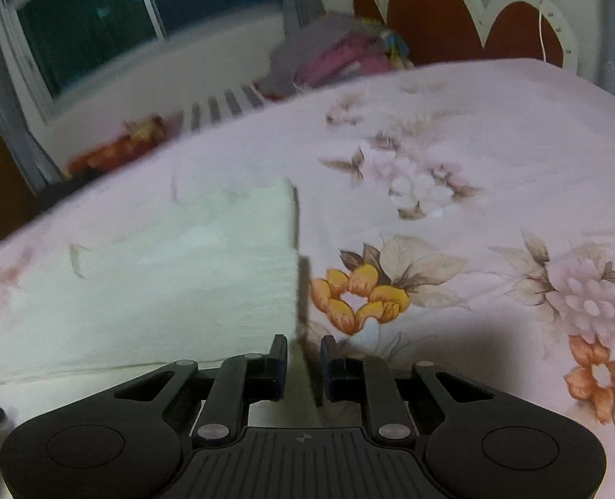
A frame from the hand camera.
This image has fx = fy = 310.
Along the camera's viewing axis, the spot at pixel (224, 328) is 20.0cm out.
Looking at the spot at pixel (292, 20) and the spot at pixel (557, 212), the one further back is the spot at pixel (292, 20).
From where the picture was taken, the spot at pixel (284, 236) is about 25.1cm away.
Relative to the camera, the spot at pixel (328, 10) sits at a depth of 145.4cm.
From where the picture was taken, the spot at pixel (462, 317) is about 17.2cm away.
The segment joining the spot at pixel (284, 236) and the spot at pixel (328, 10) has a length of 189.6cm.
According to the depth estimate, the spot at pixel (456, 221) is 23.0cm from the camera.
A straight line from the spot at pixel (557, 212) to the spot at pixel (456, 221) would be 10.7cm long.
